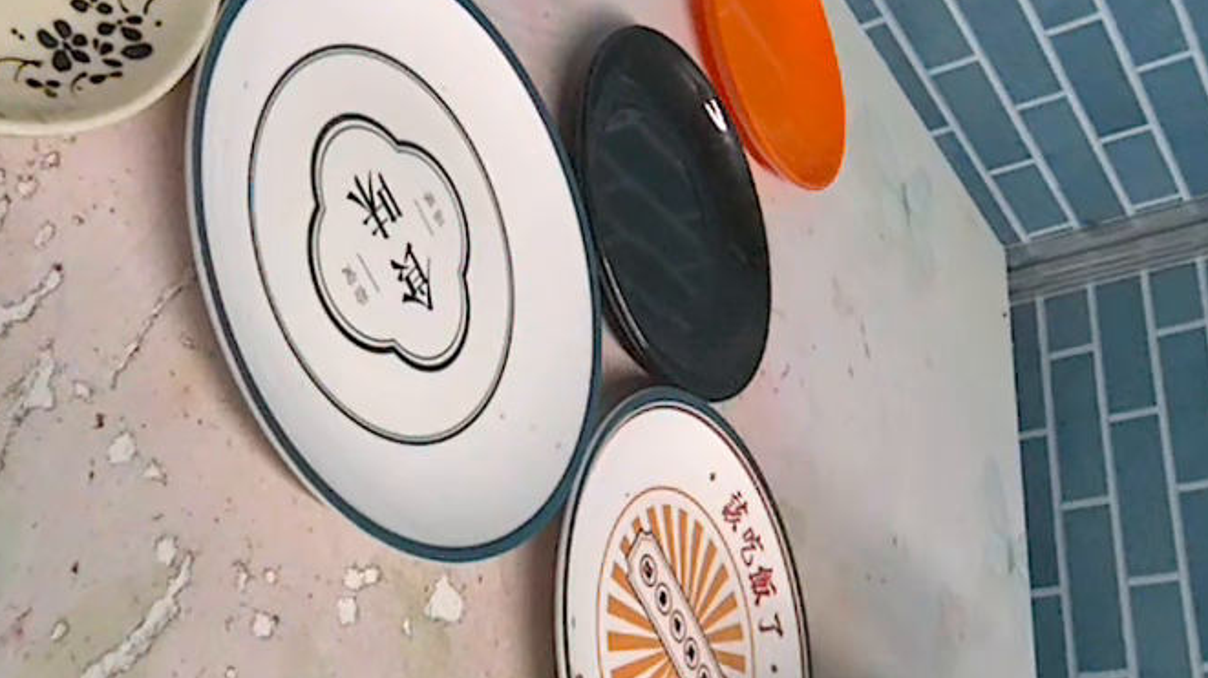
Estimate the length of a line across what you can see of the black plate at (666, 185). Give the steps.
Real span: about 15.2 cm
Opposite edges: (636, 27), (711, 401)
Span in pixels = sqrt((711 - 636)^2 + (401 - 27)^2) = 381 px
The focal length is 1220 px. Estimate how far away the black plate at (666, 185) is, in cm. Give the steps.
Depth = focal length * real span / span in pixels = 1220 * 15.2 / 381 = 48.7 cm
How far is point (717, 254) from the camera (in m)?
0.55
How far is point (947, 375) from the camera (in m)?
0.82
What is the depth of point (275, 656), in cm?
32.1
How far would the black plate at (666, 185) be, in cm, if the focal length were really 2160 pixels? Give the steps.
Depth = focal length * real span / span in pixels = 2160 * 15.2 / 381 = 86.2 cm
